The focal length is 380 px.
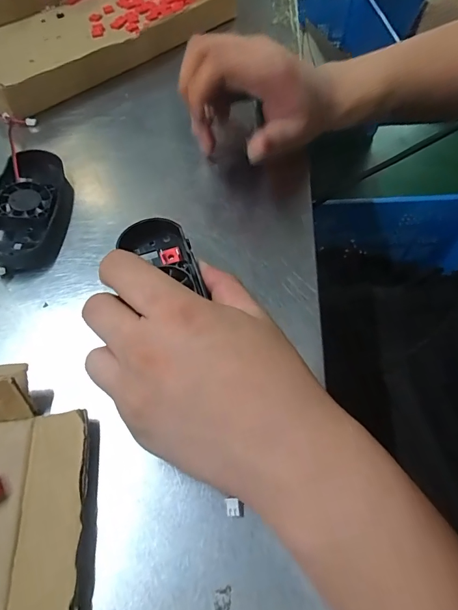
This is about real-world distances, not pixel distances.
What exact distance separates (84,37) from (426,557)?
1.904 ft

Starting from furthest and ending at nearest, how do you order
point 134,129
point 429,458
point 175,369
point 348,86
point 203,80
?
point 429,458
point 134,129
point 348,86
point 203,80
point 175,369

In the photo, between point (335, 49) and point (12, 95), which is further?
point (335, 49)

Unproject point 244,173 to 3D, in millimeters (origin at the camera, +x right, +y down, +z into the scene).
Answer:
(12, -115, 334)

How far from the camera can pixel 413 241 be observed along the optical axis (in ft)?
3.714

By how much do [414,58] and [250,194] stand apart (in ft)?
0.660

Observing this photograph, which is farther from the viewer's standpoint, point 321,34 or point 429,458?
point 321,34

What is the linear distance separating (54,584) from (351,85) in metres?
0.440

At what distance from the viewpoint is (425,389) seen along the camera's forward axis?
1.700 ft

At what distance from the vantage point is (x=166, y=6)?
49.5 cm

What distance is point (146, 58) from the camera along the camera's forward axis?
42.7 cm

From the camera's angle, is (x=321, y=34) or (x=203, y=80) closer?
(x=203, y=80)

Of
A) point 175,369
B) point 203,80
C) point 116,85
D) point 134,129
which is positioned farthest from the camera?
point 116,85

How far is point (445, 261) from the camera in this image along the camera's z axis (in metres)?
1.189

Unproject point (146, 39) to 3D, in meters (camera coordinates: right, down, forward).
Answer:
(-0.091, -0.290, 0.410)

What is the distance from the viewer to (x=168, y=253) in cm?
24.7

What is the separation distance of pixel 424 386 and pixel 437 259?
792mm

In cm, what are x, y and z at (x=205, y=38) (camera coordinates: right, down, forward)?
(-1.7, -18.6, 26.4)

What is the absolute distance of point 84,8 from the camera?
1.656 feet

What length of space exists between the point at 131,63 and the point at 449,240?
3.408 feet

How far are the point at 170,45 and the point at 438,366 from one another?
525mm

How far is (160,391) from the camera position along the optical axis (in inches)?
6.40

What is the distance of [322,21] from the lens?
1.771 meters
